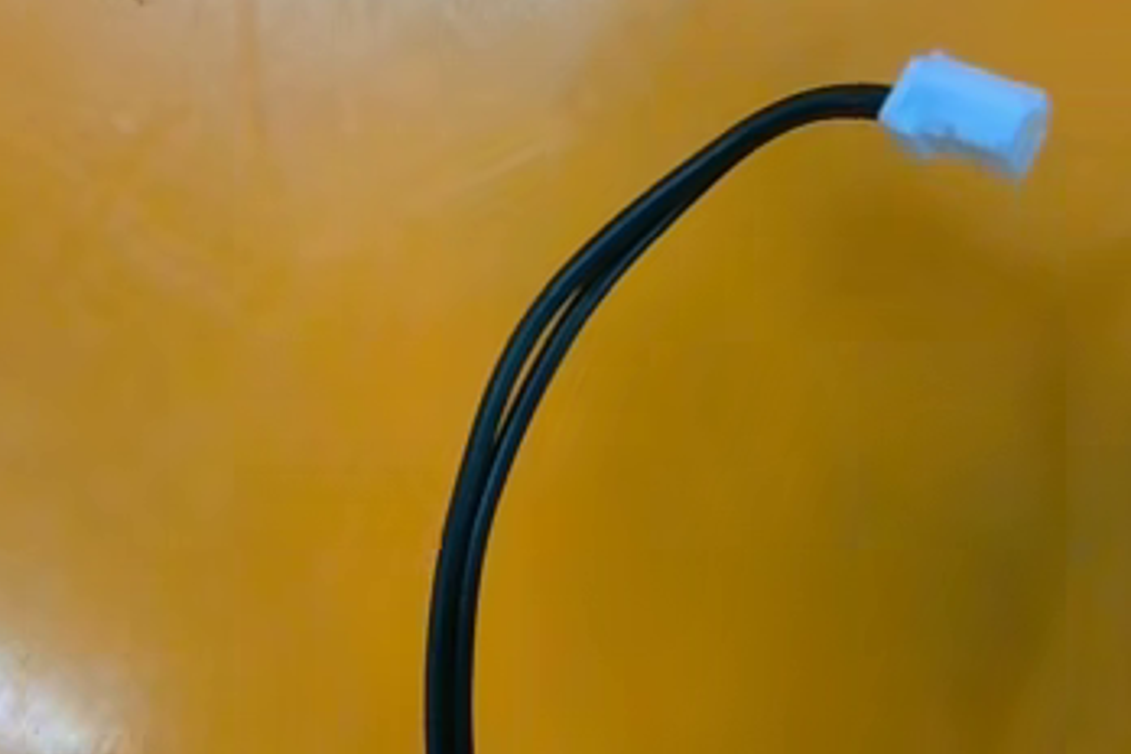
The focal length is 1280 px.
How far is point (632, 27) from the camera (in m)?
0.113
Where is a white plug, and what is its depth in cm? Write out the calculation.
Pixel: (931, 105)
Edge pixels: (892, 88), (1041, 145)
Span in the image = √((1041 − 892)² + (145 − 88)²) = 160 px
Actual span ≈ 1.5 cm
Distance from the camera = focal length × actual span / span in the image = 1280 × 1.5 / 160 = 12.0 cm
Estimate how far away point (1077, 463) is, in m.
0.121
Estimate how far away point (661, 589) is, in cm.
12.8
